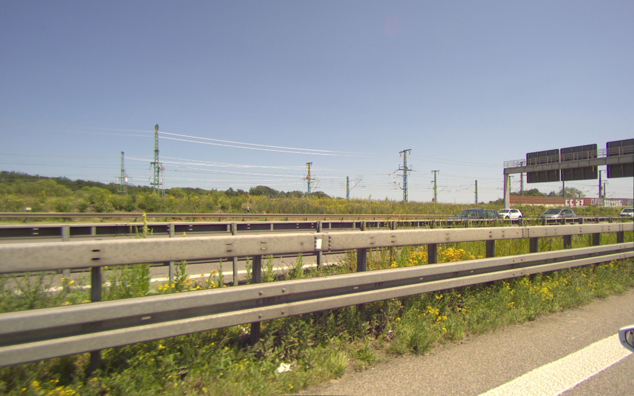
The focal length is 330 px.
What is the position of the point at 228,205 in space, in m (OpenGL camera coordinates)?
(-8.72, -0.46, -30.97)

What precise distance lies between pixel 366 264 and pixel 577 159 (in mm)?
47597

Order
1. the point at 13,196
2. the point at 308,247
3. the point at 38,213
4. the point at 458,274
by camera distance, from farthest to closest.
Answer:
the point at 13,196 > the point at 38,213 > the point at 458,274 > the point at 308,247

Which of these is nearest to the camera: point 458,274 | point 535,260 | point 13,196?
point 458,274

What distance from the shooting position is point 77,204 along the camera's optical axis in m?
25.5

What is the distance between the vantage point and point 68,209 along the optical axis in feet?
69.9

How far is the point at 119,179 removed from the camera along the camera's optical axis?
61.9 m

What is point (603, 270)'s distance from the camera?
20.3ft

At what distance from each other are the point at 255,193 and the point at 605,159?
136 feet

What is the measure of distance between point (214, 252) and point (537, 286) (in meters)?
4.38

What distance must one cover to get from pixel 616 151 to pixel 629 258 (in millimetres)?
43512

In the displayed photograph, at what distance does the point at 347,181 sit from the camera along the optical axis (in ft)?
243

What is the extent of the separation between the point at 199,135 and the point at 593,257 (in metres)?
45.2

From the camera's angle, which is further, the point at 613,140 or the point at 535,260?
the point at 613,140

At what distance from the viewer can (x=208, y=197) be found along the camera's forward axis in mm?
31332

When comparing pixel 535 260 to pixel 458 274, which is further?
pixel 535 260

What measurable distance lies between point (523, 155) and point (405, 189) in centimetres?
2140

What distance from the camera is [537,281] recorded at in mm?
5278

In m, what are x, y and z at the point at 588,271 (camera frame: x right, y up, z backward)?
(4.70, -1.20, -5.67)

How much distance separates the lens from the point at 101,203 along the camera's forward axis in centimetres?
2567

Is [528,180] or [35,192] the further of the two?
[528,180]

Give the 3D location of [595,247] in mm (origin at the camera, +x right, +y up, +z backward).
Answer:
(5422, -901, -6386)

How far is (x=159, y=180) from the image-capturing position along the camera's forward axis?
44078mm
